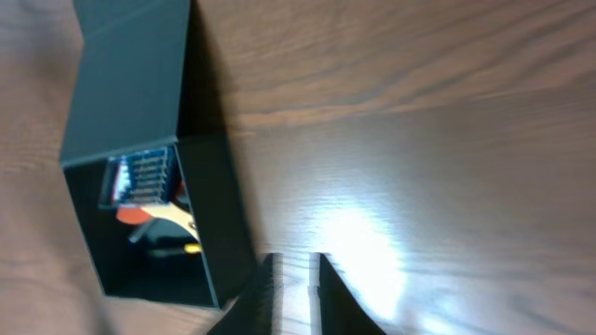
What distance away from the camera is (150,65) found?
0.335 m

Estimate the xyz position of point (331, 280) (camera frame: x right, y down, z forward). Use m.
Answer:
(0.010, 0.030, 0.079)

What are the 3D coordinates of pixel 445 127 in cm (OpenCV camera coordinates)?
(13.3, -3.4, 26.7)

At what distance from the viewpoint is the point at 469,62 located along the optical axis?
0.249 meters

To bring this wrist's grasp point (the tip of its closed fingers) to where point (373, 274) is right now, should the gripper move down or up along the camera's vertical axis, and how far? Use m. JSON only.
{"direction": "down", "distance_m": 0.082}

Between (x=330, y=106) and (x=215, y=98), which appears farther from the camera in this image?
(x=215, y=98)

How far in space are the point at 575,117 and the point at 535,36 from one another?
69 mm

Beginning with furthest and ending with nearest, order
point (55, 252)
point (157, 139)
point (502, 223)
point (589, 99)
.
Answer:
point (55, 252) → point (157, 139) → point (502, 223) → point (589, 99)

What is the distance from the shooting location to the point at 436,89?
0.862ft

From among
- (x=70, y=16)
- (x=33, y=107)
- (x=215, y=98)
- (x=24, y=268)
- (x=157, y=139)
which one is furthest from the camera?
(x=24, y=268)

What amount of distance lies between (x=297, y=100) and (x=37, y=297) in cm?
74.2

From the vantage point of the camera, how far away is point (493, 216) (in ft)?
0.876

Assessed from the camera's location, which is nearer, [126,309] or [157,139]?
[157,139]

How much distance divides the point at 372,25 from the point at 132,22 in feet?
0.964

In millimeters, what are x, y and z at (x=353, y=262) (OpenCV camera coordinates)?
(64, 107, 332)

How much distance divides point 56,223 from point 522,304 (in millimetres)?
711

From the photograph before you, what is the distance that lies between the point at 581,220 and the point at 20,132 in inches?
31.07

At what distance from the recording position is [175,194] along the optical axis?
363mm

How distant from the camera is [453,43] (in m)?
0.250

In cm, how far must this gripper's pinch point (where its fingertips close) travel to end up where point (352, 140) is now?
22.3

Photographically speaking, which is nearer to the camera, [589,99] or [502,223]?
[589,99]

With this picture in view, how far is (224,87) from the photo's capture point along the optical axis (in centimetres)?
34.7

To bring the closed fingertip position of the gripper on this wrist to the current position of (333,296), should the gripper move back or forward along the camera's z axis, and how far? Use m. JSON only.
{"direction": "back", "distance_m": 0.026}

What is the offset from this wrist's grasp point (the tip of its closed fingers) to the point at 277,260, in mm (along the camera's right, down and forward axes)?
(-21, 81, 277)

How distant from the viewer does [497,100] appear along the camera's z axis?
0.809 ft

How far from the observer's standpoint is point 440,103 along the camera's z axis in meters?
0.264

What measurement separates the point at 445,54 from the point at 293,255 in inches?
10.30
